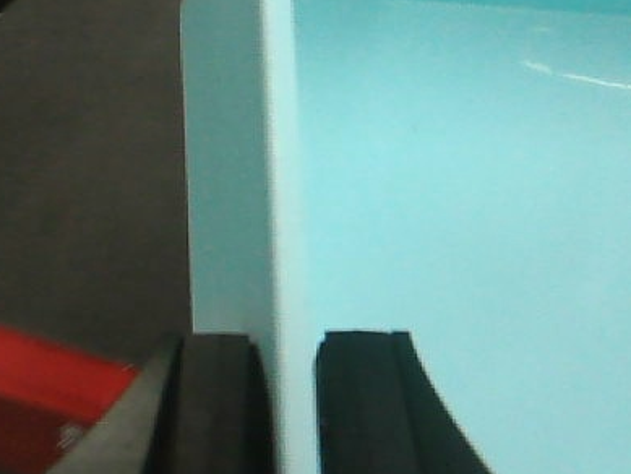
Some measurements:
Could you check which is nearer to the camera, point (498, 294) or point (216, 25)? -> The nearer one is point (216, 25).
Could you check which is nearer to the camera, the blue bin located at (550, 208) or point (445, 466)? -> The nearer one is point (445, 466).
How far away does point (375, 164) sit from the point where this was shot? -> Maybe 0.239 m.
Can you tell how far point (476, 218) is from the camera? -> 0.236 m.
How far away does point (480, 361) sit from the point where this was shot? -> Roughly 0.229 m from the viewpoint.
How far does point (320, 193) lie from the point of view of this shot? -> 0.237 m from the camera.
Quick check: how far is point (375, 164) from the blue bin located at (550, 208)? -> 0.052 m or so.
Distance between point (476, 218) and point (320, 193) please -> About 0.046 m apart.
